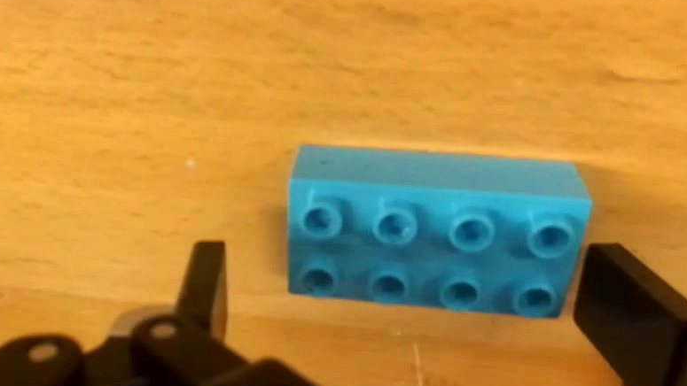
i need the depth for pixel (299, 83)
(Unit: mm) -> I'd estimate 163 mm.
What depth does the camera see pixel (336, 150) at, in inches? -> Somewhere near 6.6 in.
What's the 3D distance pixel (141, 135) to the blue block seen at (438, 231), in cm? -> That's roughly 8.2 cm.
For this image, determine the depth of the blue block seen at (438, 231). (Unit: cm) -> It's 15.7 cm away.
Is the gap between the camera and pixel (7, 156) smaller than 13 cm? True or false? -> False
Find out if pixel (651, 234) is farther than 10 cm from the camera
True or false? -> True
